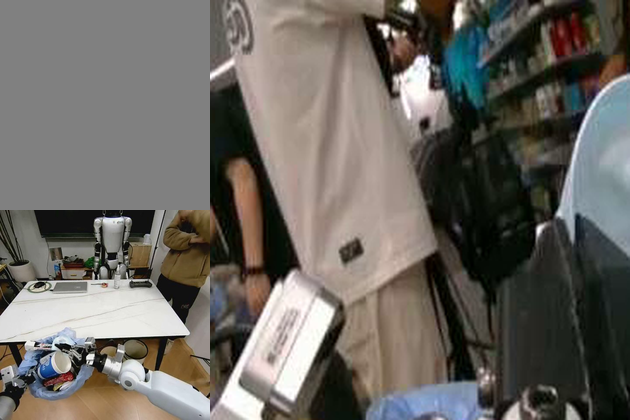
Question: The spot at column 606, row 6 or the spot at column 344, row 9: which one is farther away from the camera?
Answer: That's the spot at column 606, row 6.

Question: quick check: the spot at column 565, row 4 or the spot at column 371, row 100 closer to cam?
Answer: That's the spot at column 371, row 100.

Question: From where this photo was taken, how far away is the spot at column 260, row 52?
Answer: About 1.24m.

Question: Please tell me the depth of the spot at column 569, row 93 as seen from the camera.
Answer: I'd estimate 3.28m.

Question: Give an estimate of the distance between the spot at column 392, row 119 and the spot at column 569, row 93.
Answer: Around 2.25m, point to point.

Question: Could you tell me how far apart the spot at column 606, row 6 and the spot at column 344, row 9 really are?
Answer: I'd say 2.26m.

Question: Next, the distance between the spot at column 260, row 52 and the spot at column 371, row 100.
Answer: Estimated: 0.23m.

